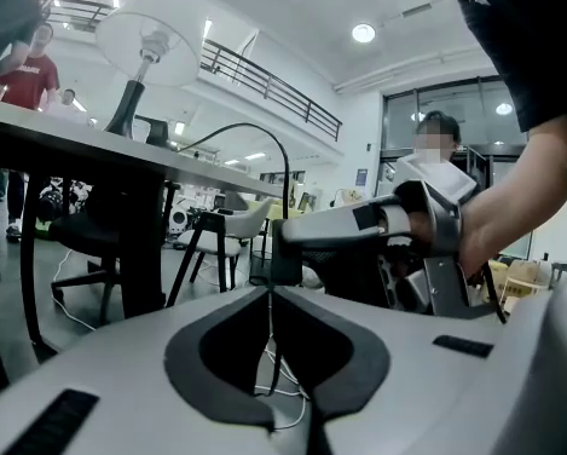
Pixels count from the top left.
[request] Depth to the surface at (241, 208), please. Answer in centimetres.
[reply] 170.2 centimetres
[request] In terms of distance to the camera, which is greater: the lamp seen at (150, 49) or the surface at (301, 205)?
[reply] the surface at (301, 205)
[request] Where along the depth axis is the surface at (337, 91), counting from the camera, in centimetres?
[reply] 445.8 centimetres
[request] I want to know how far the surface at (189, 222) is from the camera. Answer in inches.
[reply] 96.3 inches
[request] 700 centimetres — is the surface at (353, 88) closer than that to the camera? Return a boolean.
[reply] true
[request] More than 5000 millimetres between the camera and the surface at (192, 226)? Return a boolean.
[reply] false
